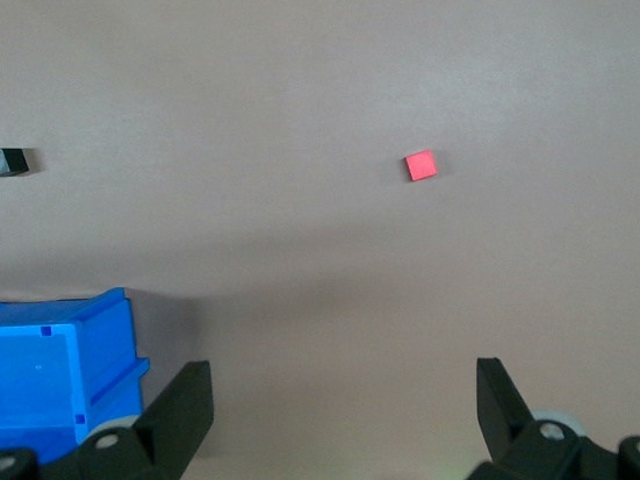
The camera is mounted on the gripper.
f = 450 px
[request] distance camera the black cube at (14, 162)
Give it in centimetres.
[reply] Approx. 66.2 cm.
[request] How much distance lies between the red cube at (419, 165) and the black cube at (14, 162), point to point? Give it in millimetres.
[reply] Approx. 600 mm.
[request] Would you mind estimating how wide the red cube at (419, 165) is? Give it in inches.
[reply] Approx. 1.6 in.
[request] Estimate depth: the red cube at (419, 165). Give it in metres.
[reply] Approx. 0.628 m.
